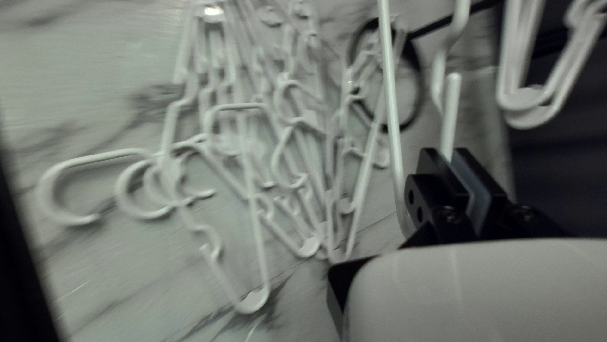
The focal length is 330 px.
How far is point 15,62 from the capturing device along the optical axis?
0.267 m

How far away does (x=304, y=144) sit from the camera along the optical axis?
37.9 cm

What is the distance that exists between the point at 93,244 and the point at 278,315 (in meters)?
0.195

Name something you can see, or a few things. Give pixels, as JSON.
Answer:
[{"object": "white hanger", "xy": [450, 117]}]

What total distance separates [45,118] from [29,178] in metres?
0.051

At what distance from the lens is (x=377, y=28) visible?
432 millimetres

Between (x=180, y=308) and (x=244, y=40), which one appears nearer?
(x=180, y=308)

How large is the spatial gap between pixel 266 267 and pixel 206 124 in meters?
0.160

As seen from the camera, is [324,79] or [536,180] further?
[536,180]

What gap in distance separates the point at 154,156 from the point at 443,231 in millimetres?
277

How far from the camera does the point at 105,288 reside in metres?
0.293

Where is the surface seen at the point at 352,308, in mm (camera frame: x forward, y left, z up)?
(72, -10, -29)

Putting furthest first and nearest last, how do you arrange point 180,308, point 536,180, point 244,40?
point 536,180 → point 244,40 → point 180,308

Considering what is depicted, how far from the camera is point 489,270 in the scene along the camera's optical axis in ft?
0.231

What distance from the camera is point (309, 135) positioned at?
1.254 ft

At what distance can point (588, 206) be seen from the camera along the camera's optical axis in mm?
747

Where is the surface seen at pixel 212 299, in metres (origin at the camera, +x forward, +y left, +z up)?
(0.332, 0.091, -0.123)

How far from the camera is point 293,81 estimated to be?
371mm
